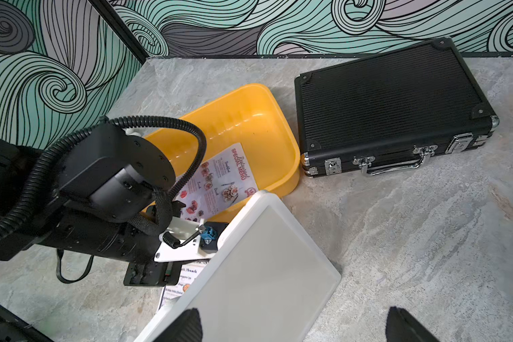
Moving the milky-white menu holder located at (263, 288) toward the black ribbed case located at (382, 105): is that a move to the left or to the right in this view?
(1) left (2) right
2
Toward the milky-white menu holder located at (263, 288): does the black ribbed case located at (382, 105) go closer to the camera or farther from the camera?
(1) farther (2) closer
2
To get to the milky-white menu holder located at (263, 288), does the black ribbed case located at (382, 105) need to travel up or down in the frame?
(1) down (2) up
1
